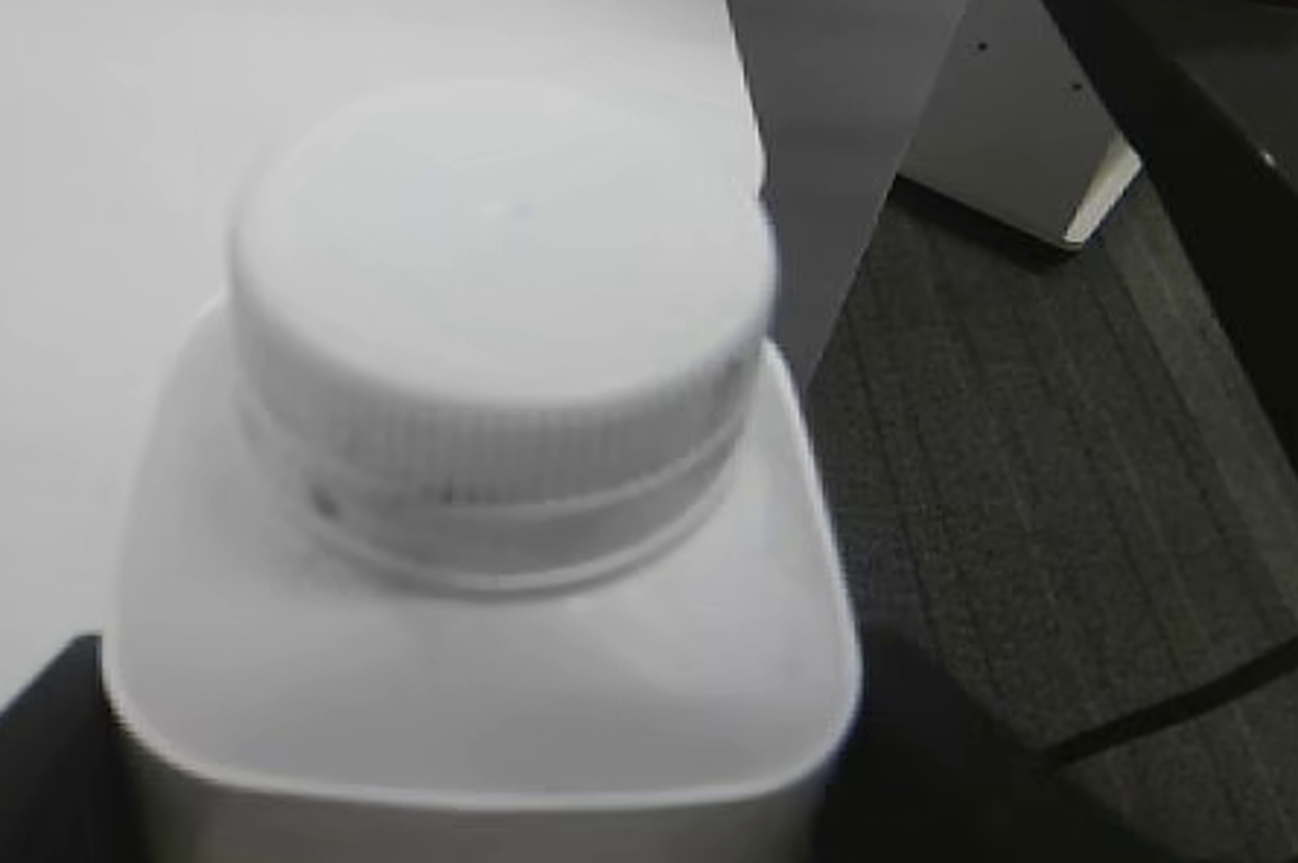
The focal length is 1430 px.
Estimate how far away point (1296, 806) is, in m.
0.983
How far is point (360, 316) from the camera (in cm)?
9.5
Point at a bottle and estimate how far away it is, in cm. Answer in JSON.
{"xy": [482, 663], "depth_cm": 10.1}
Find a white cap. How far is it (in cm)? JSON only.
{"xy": [506, 284], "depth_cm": 9.8}
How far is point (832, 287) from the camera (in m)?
0.730
